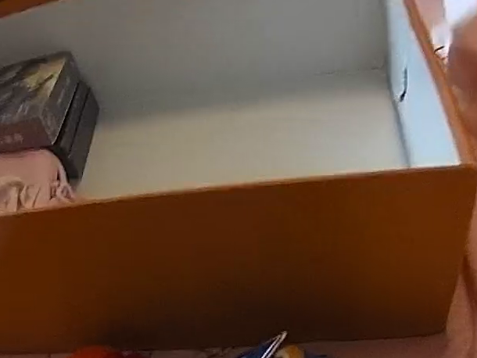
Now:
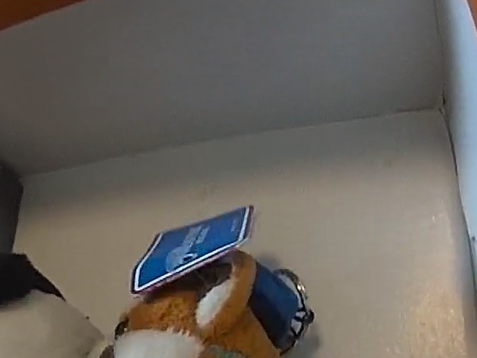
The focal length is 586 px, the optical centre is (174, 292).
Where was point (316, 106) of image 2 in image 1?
[306, 62]
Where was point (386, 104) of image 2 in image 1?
[349, 64]
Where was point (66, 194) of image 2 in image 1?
[134, 112]
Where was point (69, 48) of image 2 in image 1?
[166, 3]
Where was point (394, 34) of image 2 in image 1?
[355, 14]
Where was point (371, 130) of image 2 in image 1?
[339, 79]
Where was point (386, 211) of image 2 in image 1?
[350, 114]
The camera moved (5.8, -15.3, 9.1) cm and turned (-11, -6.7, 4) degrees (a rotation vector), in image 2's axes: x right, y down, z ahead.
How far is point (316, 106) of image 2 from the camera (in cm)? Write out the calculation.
Same point in image 1: (306, 62)
Lens distortion: too large to triangulate
Depth: about 22.8 cm
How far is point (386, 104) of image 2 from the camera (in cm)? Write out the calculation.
Same point in image 1: (349, 64)
Lens distortion: too large to triangulate
Depth: about 22.2 cm
